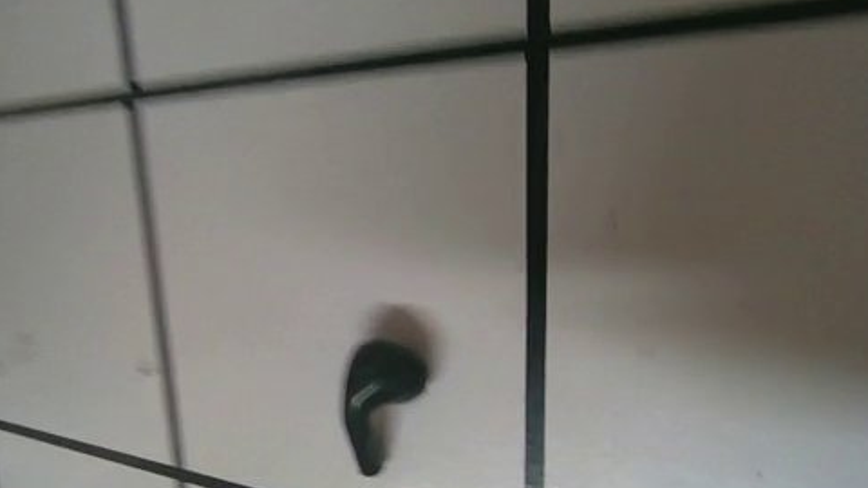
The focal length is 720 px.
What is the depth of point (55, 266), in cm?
20.5
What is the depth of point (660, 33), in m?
0.108
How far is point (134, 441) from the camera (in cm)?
20.5
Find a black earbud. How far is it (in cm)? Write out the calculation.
Position in the image: (386, 371)
Edge pixels: (350, 442), (402, 345)
Apparent size = √((402 − 350)² + (442 − 345)²) = 110 px
Actual size ≈ 2.4 cm
Depth = focal length × actual size ÷ apparent size = 720 × 2.4 ÷ 110 = 15.7 cm
